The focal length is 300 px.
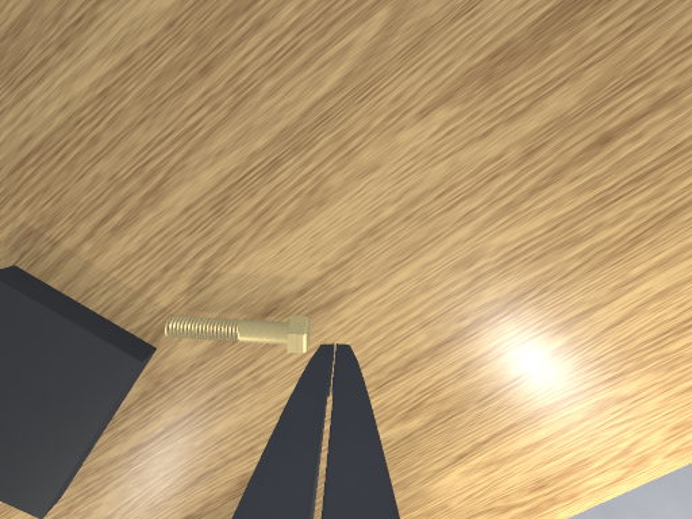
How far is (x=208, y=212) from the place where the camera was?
0.253 meters

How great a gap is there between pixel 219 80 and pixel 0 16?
0.523ft

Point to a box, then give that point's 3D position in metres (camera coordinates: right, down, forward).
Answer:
(56, 387), at (-0.268, 0.118, 0.275)

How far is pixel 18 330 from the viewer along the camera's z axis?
0.259 m

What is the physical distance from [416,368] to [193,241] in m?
0.239

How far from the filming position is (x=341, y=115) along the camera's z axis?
0.757 ft

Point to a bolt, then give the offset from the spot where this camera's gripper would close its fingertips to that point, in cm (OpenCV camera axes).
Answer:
(242, 330), offset (-8.3, 0.9, 7.7)

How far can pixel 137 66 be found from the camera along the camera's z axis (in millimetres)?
223

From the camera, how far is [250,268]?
0.266 meters

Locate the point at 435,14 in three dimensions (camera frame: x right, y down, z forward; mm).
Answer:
(64, -175, 212)

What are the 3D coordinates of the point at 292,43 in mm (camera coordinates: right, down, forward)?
(-39, -158, 218)

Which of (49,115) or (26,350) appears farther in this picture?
(26,350)

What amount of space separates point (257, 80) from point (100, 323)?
10.02 inches

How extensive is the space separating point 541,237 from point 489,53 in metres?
0.151

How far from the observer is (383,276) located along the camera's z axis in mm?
267

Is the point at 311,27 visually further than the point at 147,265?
No

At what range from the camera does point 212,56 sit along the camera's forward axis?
0.724 feet

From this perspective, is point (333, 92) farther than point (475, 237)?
No

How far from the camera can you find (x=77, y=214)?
25.4 centimetres
